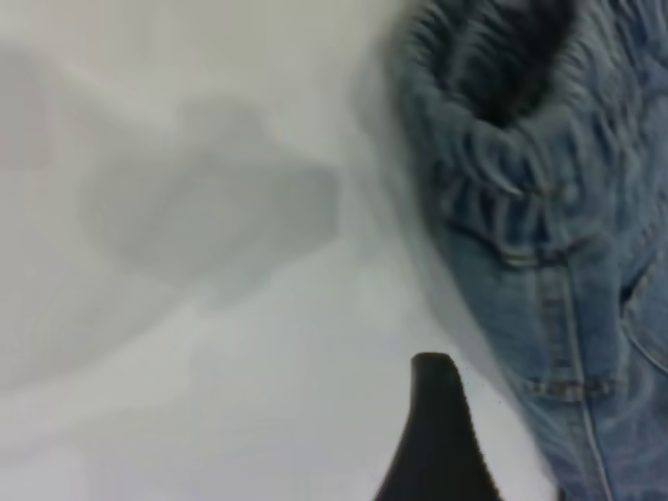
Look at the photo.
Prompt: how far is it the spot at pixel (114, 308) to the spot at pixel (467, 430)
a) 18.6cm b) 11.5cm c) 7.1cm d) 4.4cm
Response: b

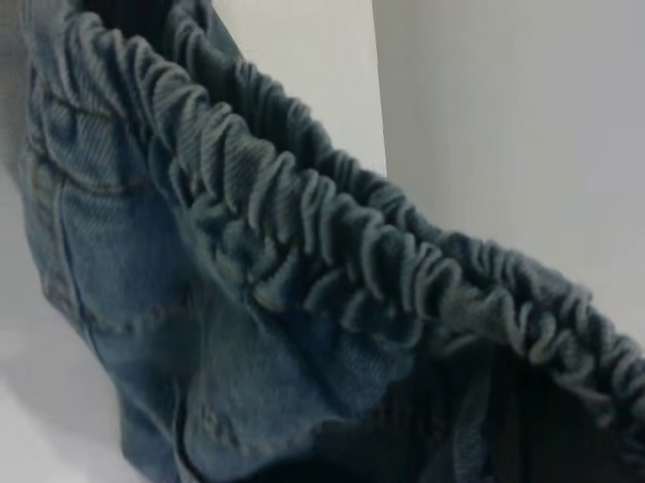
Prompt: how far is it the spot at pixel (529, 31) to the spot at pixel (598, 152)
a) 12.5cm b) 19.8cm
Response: a

